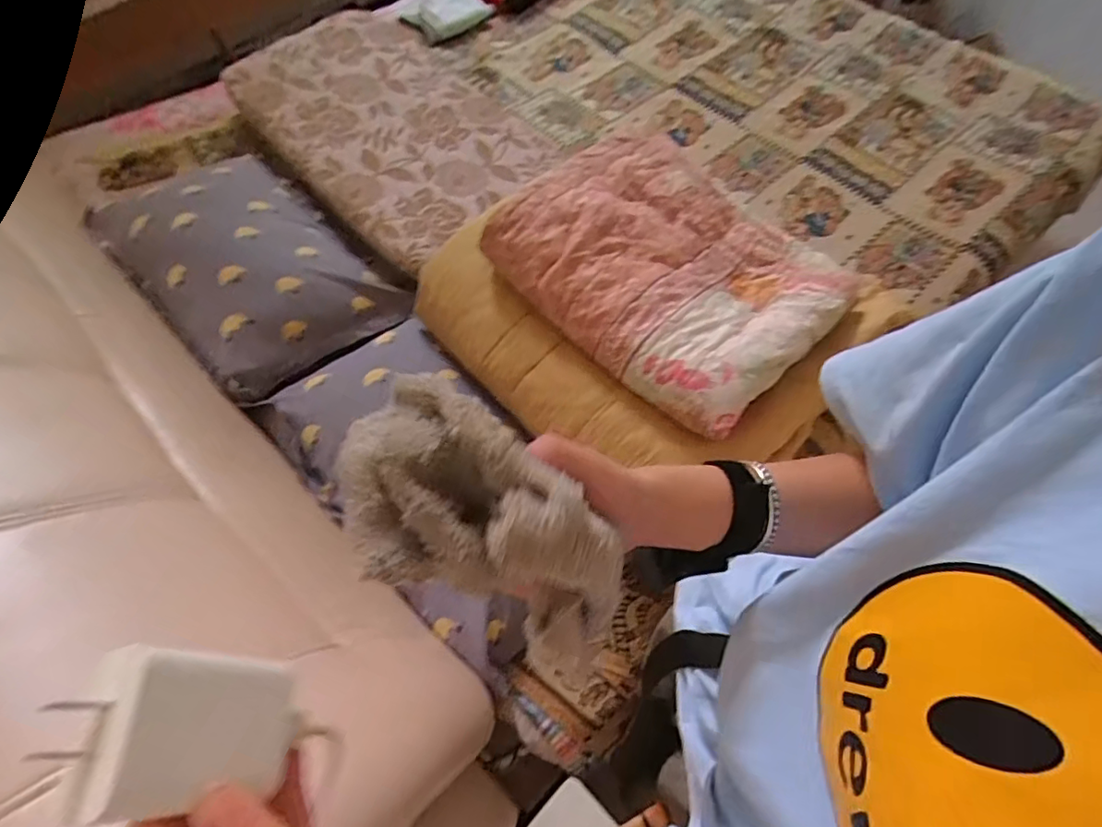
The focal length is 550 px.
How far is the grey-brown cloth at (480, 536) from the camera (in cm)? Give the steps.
Edge pixels: (336, 456), (622, 594)
Actual span ≈ 14.7 cm
Span in pixels = √((622 − 336)² + (594 − 456)²) = 318 px
Distance from the camera = focal length × actual span ÷ span in pixels = 550 × 14.7 ÷ 318 = 25.4 cm
